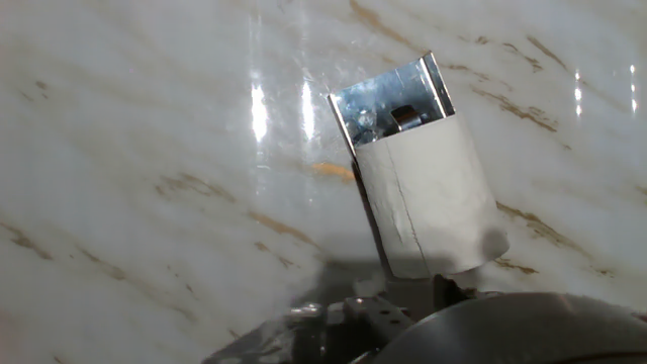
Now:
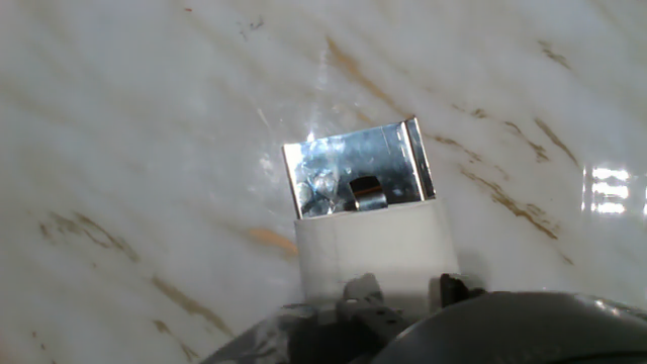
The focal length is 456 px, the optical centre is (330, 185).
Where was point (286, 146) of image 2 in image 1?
[331, 94]
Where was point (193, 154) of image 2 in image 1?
[259, 112]
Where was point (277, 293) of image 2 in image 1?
[343, 209]
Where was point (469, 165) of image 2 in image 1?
[479, 84]
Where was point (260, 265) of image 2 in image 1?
[326, 190]
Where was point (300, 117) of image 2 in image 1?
[337, 69]
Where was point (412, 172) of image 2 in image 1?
[434, 97]
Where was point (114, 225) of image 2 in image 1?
[211, 178]
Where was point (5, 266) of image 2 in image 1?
[135, 221]
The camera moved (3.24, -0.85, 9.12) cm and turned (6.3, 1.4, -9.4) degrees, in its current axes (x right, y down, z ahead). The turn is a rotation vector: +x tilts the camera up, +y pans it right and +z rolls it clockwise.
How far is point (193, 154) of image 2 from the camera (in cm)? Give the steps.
In image 1: (259, 112)
Lens distortion: small
Corrected for the turn = (259, 112) rotated by (-6.3, -1.4, 9.4) degrees = (257, 151)
Parallax in x = 257 - 193 = 64 px
Pixels from centre = 257 - 330 = -73 px
Depth = (focal length * move right - pixels from centre * move ahead) / parallax = (456 * 3.24 - (-73) * 9.12) / 64 = (1477.44 - (-665.76)) / 64 = 2143.2 / 64 = 33.5 cm
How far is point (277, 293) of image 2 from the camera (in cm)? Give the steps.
In image 1: (343, 209)
Lens distortion: small
Corrected for the turn = (343, 209) rotated by (-6.3, -1.4, 9.4) degrees = (324, 260)
Parallax in x = 324 - 277 = 47 px
Pixels from centre = 324 - 330 = -6 px
Depth = (focal length * move right - pixels from centre * move ahead) / parallax = (456 * 3.24 - (-6) * 9.12) / 47 = (1477.44 - (-54.72)) / 47 = 1532.16 / 47 = 32.6 cm
